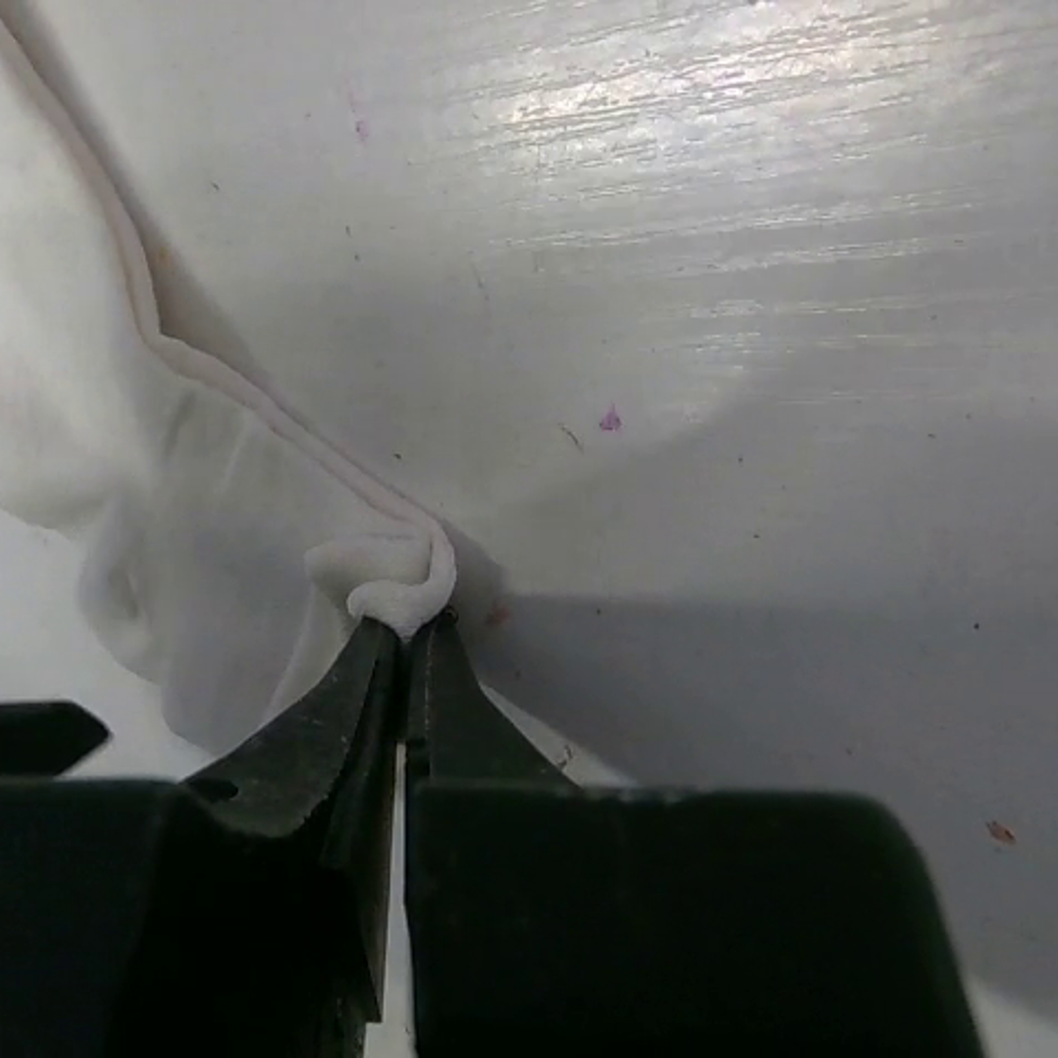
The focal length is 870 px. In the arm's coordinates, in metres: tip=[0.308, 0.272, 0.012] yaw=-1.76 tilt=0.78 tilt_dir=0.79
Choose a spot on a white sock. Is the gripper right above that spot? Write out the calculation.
White sock: pixel (241, 541)
Spot straight below the gripper: (431, 619)
Error right in the picture: about -0.049 m
Error up in the picture: about 0.000 m
Picture right, in the arm's axes = (cos(yaw), sin(yaw)) = (cos(-1.76), sin(-1.76)) = (-0.188, -0.982)
Picture up, in the arm's axes = (-sin(yaw), cos(yaw)) = (0.982, -0.188)
Move = error right * picture right + error up * picture up = -0.049 * (-0.188, -0.982) + 0.000 * (0.982, -0.188) = (0.009, 0.048) m
Goal = tip + move = (0.308, 0.272) + (0.009, 0.048) = (0.317, 0.320) m
Length of the move = sqrt(0.009^2 + 0.048^2) = 0.049 m
Lined up (within 0.02 m)? 0.049 >= 0.02, so no
